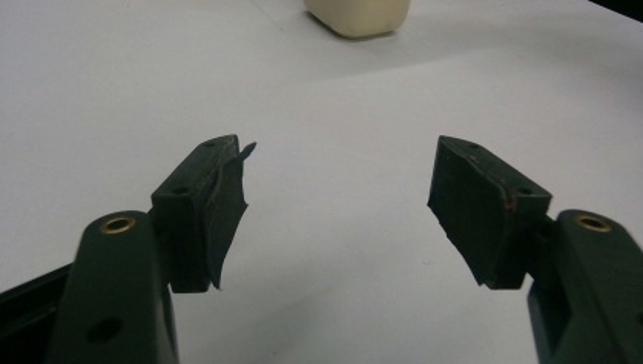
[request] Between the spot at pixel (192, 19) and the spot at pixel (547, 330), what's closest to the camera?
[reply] The spot at pixel (547, 330)
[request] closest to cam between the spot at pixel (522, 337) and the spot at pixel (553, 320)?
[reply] The spot at pixel (553, 320)
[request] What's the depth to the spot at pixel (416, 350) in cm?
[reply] 12.7 cm
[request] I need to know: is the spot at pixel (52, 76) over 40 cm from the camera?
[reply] No
